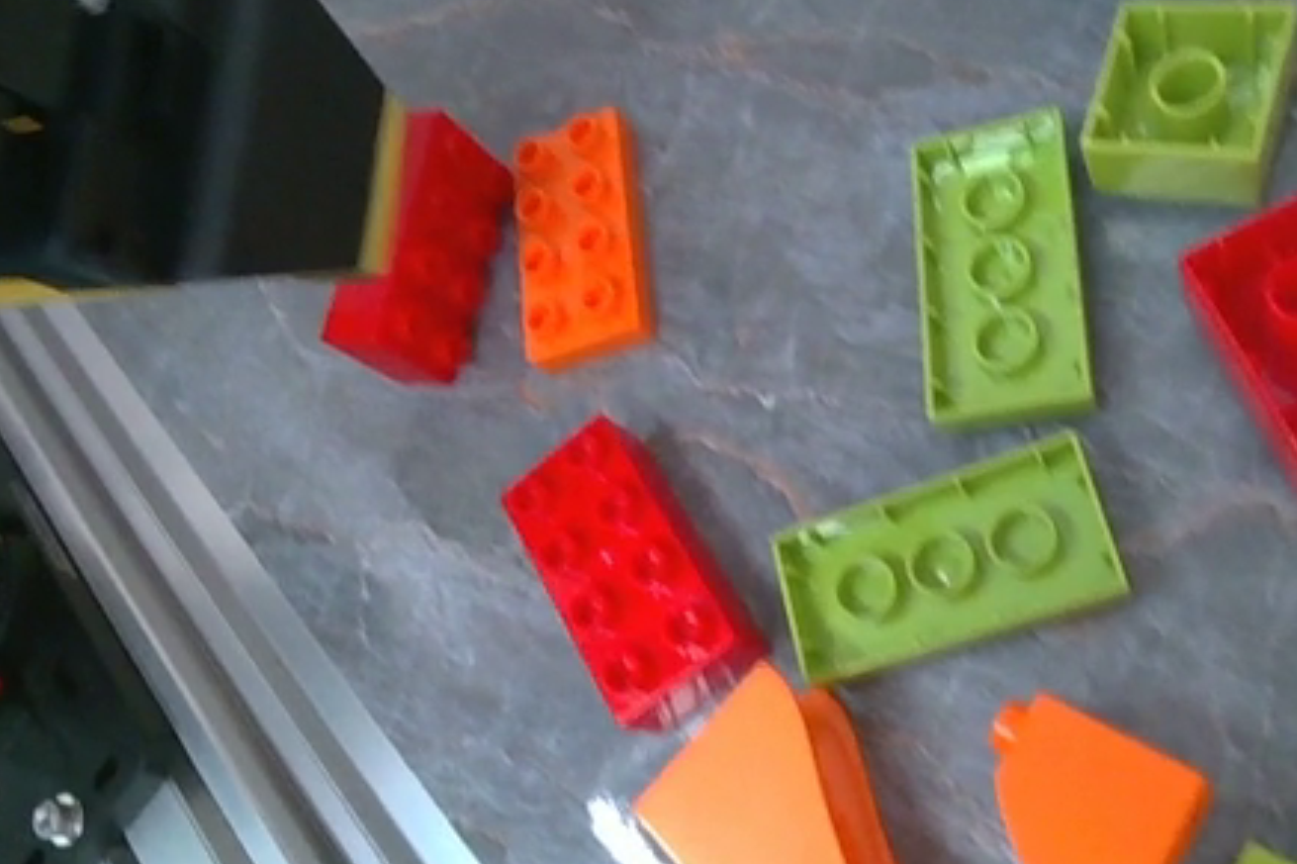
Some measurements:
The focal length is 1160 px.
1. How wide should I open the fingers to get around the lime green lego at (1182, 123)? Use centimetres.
3.4cm
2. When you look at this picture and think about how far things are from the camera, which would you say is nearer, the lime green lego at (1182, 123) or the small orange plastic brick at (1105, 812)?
the small orange plastic brick
